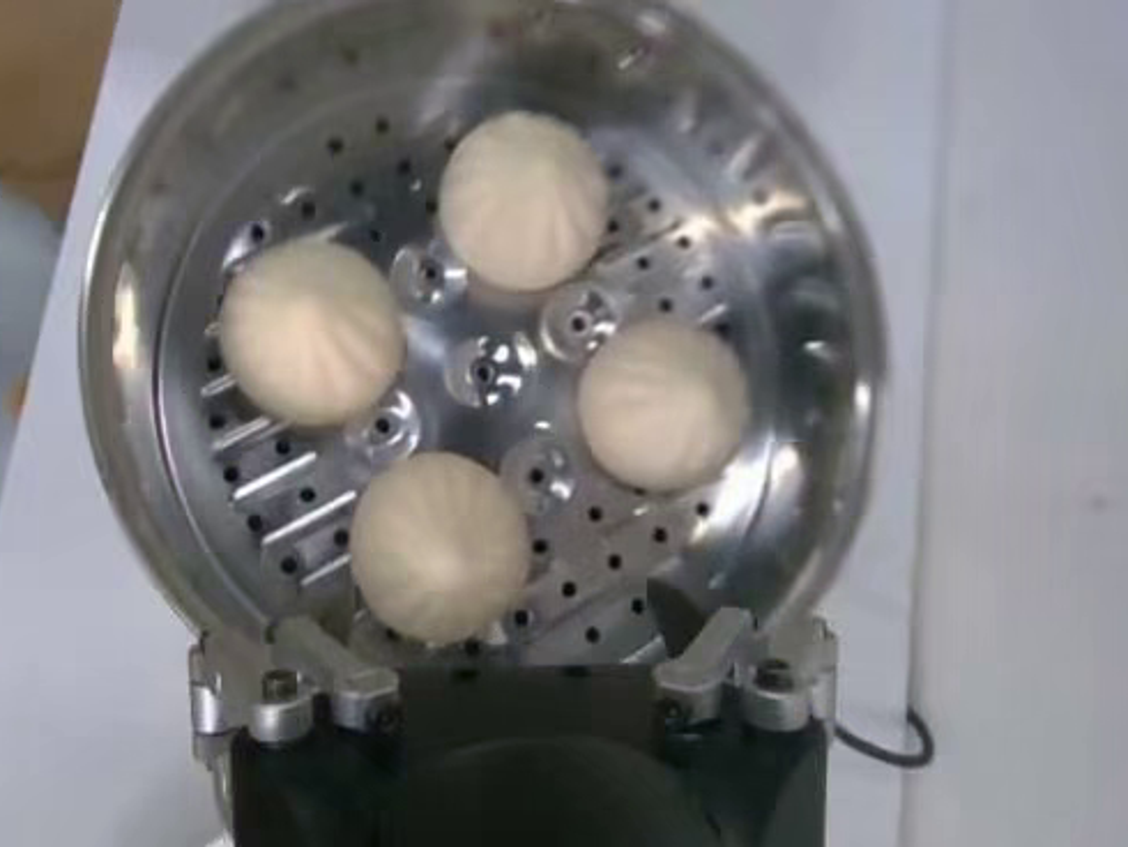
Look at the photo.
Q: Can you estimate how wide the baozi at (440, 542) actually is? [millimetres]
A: 69 millimetres
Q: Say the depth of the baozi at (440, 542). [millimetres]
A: 282 millimetres
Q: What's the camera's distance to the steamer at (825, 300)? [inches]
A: 12.2 inches
